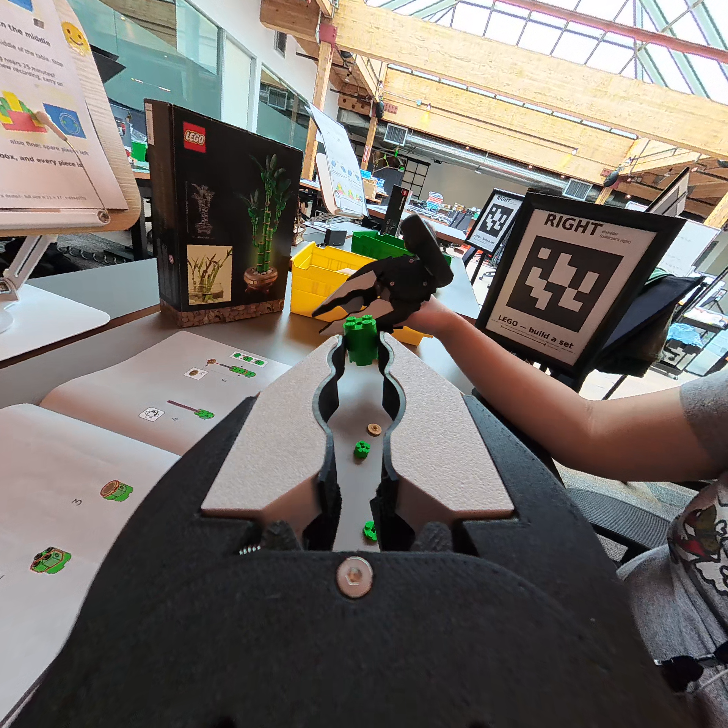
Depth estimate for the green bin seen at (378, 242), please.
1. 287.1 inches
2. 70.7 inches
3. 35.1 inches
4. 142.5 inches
3
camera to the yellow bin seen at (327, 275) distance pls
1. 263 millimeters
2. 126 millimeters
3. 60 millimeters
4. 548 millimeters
4
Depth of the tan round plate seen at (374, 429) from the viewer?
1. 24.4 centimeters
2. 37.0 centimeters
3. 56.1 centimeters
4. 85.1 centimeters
2
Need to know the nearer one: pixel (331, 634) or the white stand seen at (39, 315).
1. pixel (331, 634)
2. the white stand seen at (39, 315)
1
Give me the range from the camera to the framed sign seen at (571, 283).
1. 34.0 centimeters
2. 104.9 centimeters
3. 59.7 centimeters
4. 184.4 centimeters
3
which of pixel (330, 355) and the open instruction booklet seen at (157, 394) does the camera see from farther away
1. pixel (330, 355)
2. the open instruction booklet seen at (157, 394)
2
